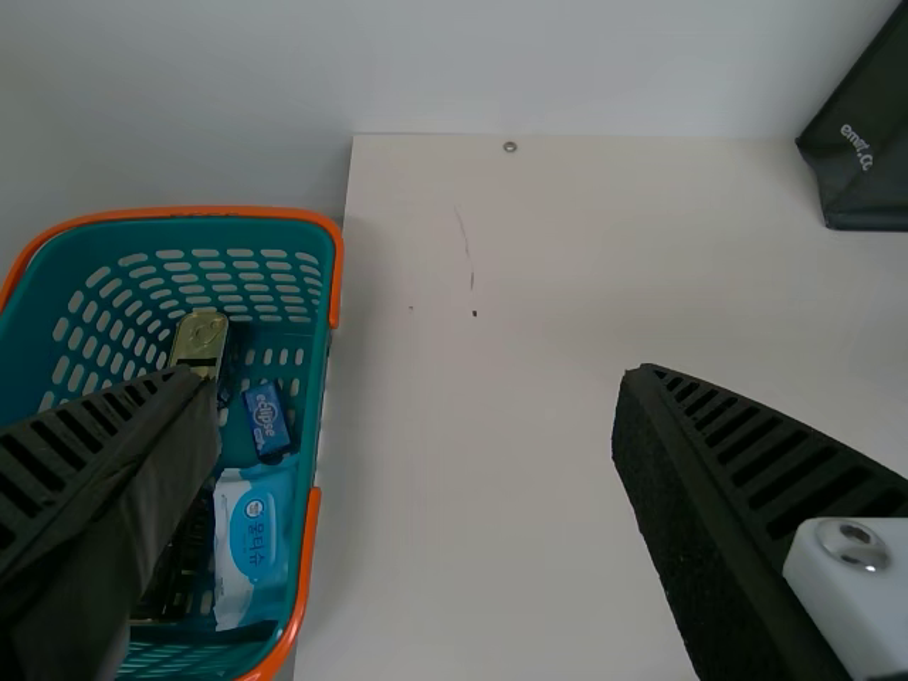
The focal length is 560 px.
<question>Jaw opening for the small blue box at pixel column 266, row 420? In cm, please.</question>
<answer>about 3.8 cm</answer>
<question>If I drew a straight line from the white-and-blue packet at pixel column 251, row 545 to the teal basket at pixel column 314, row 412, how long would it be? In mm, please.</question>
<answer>about 171 mm</answer>
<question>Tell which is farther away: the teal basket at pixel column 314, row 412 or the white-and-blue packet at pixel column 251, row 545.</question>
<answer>the white-and-blue packet</answer>
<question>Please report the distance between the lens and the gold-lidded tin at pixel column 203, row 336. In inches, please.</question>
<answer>about 23.1 in</answer>
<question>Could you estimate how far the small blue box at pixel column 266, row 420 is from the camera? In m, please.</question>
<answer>about 0.571 m</answer>
